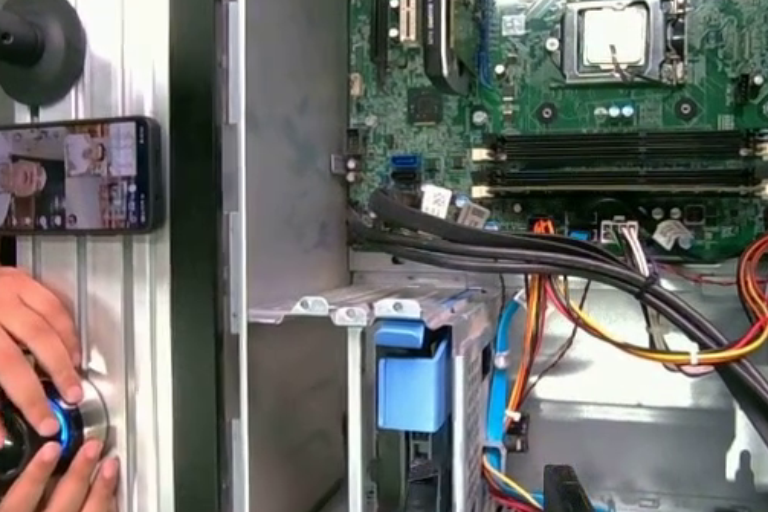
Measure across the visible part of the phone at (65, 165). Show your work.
Actual size ~ 7.8 cm
Edges: (65, 122), (67, 232)
Apparent size = sqrt((67 - 65)**2 + (232 - 122)**2) = 110 px
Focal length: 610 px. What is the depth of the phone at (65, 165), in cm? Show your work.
Distance from the camera = focal length * actual size / apparent size = 610 * 7.8 / 110 = 43.3 cm
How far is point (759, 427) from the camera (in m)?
0.240
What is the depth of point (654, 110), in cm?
33.2
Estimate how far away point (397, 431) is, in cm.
22.4
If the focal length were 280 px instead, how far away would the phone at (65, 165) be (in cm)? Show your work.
Distance from the camera = focal length * actual size / apparent size = 280 * 7.8 / 110 = 19.9 cm
